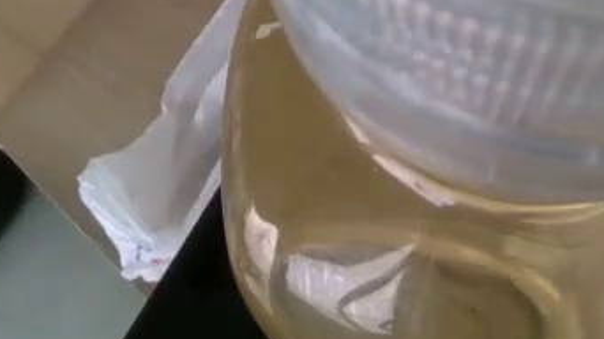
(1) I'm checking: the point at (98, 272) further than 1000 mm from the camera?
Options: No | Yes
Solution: Yes
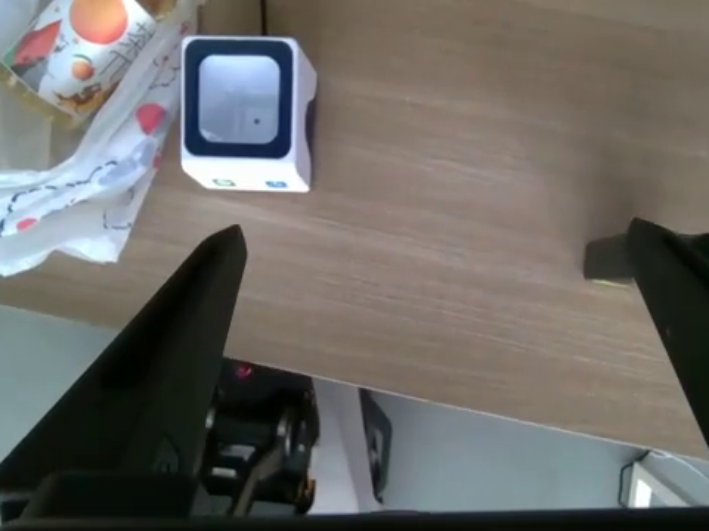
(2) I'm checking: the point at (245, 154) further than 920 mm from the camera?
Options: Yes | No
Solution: No
